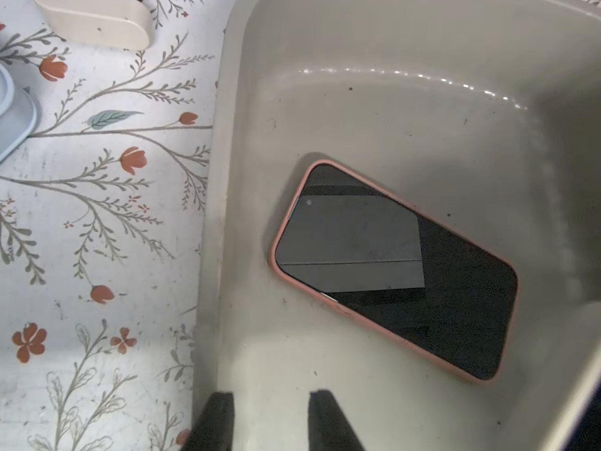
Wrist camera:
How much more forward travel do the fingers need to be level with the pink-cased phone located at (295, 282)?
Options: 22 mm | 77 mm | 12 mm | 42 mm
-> 77 mm
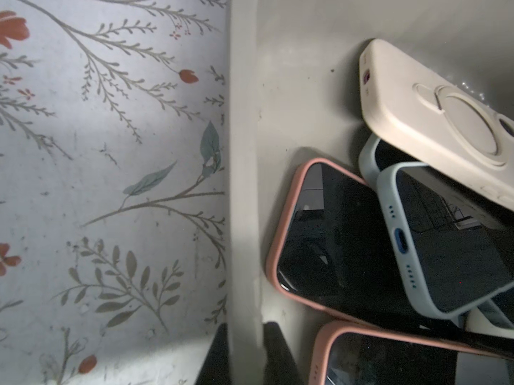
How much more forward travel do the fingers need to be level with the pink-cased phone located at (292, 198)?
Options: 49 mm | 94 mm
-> 49 mm
